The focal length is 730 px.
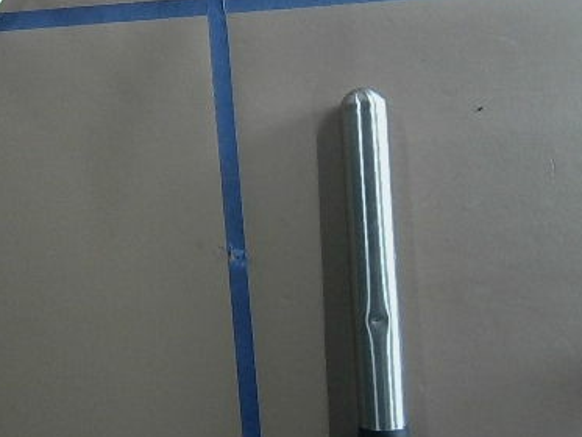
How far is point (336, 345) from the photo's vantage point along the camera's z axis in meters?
0.39

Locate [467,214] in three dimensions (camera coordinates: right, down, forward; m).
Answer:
(0.094, -0.002, 0.395)

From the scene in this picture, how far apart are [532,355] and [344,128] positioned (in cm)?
15.7

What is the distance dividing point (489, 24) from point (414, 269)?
0.14 m

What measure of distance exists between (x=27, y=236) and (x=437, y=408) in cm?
23.5

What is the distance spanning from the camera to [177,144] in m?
0.38

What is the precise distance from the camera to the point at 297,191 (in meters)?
0.39

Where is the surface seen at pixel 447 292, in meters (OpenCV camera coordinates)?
(0.083, 0.039, 0.396)

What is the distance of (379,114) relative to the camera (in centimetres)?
37.4

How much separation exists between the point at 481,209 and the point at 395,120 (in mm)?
66

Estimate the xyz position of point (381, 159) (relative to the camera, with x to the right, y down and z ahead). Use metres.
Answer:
(0.046, -0.030, 0.376)

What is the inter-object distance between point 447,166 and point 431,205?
0.88 inches

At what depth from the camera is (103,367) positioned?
15.08 inches

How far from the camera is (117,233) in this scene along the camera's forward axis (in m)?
0.38

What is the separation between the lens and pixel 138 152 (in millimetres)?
378

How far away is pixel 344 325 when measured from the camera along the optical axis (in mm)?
392

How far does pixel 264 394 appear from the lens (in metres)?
0.39
